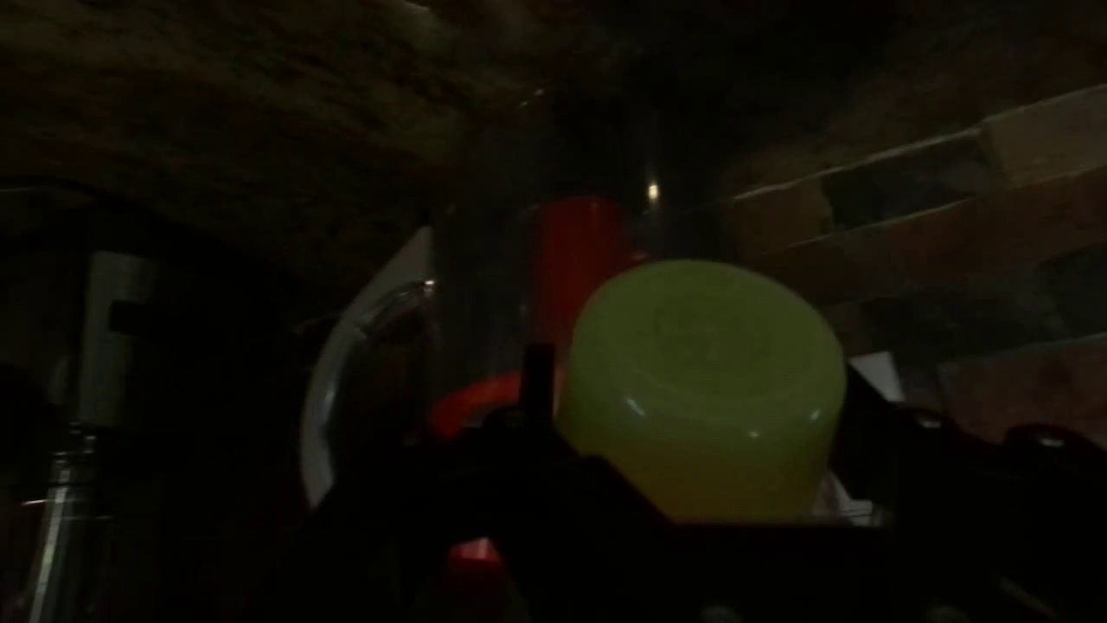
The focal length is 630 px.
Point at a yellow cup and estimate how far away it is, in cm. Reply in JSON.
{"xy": [704, 346], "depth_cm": 12.6}
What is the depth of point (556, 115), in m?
0.359
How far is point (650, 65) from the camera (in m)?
0.339
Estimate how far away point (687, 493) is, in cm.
12.0
